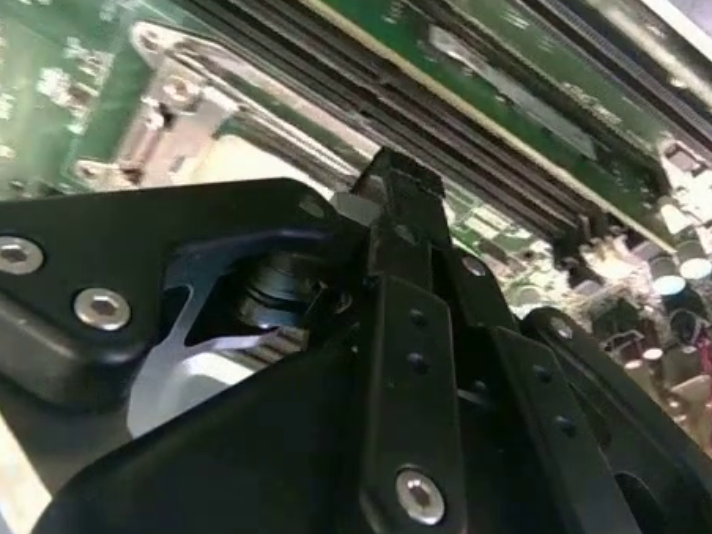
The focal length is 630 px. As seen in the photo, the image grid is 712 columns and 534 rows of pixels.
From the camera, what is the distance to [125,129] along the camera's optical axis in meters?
0.182

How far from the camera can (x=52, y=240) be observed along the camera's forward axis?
79 mm

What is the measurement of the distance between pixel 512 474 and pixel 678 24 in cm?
5.9

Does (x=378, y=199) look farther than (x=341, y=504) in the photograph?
Yes

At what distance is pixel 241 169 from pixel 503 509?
125 mm

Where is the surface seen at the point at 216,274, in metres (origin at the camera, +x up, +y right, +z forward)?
(-0.001, -0.022, 0.101)

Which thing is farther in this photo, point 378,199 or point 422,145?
point 422,145

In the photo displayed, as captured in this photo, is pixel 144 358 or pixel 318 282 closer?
pixel 144 358

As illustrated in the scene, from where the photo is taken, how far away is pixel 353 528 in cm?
6.4

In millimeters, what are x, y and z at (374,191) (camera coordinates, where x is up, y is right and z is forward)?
(18, 4, 147)

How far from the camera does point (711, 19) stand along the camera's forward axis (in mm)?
68

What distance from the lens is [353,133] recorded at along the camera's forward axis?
0.557 feet

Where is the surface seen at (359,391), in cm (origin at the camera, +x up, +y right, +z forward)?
(-1.6, 0.1, 8.1)

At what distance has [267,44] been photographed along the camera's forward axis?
153 mm

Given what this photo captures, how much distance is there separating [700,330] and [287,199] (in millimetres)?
139

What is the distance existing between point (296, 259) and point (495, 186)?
8.4 centimetres

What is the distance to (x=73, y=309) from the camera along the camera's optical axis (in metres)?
0.073

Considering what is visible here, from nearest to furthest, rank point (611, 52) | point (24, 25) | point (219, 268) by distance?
point (219, 268), point (611, 52), point (24, 25)

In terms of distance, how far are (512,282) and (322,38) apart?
10.2 cm

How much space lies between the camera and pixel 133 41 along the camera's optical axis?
159mm

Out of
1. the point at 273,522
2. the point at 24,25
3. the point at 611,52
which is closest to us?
the point at 273,522

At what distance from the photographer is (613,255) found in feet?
0.556

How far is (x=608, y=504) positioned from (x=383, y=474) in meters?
0.030
